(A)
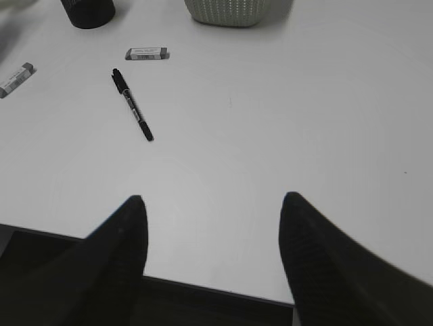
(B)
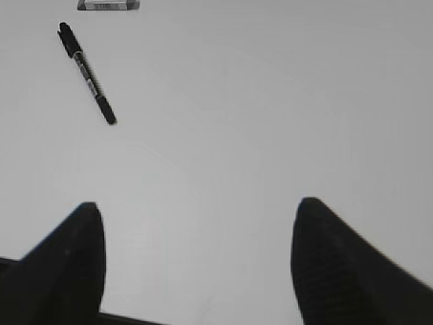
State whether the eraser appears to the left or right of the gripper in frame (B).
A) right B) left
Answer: B) left
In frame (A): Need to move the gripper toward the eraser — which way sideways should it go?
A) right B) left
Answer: B) left
